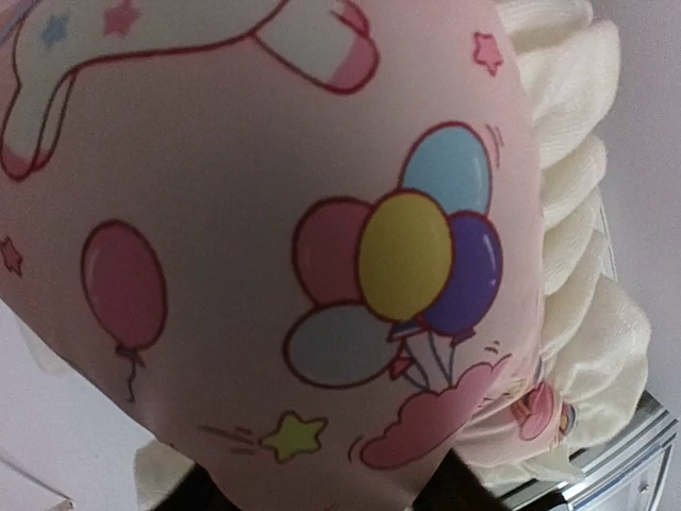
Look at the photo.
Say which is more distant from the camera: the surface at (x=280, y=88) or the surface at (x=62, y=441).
The surface at (x=62, y=441)
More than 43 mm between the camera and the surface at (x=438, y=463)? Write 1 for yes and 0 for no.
1
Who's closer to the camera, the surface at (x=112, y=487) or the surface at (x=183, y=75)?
The surface at (x=183, y=75)
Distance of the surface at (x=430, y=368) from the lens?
55 mm
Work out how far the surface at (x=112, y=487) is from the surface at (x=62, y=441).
42 mm
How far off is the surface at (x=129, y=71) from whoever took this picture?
40 mm
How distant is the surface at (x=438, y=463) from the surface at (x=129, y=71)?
85 mm
